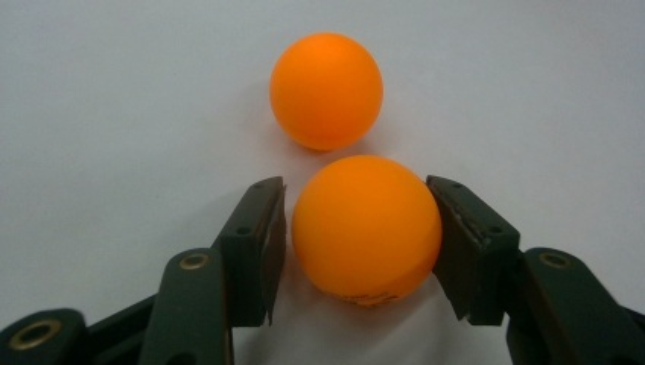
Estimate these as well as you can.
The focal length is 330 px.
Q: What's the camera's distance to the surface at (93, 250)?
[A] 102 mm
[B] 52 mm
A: A
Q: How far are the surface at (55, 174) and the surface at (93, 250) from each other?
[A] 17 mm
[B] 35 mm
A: B
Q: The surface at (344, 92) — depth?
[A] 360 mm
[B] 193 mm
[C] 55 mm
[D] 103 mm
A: D
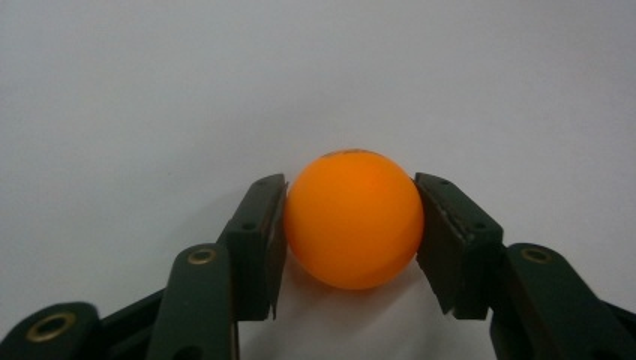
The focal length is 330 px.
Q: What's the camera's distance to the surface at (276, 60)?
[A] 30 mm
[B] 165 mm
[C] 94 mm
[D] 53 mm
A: B
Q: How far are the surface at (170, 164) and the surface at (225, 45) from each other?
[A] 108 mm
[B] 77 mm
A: B
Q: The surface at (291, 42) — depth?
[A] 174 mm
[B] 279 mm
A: A
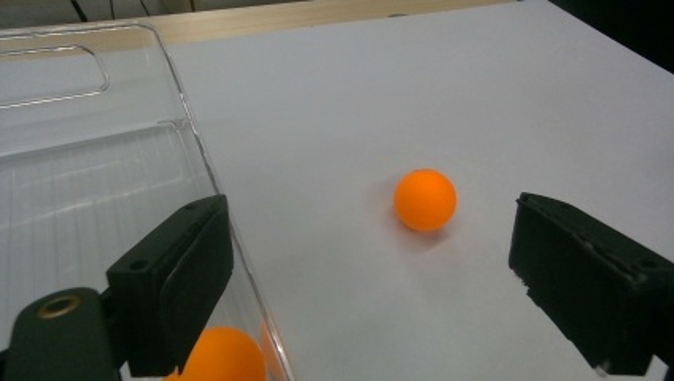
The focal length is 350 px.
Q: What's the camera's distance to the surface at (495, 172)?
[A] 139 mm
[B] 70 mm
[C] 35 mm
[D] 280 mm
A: D
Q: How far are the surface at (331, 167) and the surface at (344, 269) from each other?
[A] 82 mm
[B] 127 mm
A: A
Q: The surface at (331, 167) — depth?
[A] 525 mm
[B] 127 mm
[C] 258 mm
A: C
